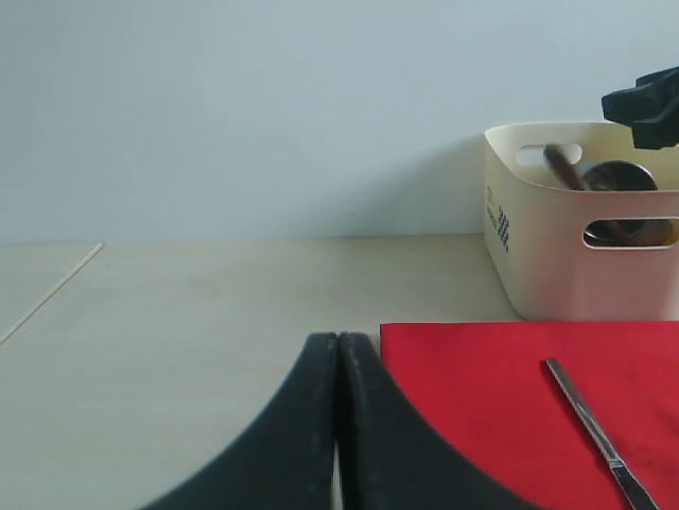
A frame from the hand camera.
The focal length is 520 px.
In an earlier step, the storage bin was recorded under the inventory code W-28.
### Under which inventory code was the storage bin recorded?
Inventory code W-28.

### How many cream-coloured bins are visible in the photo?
There is one cream-coloured bin visible.

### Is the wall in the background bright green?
No, it is not.

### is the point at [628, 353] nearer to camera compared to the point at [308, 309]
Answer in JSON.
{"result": true}

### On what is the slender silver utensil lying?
The slender silver utensil is lying on a red cloth.

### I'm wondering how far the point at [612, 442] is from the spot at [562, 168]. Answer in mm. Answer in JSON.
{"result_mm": 311}

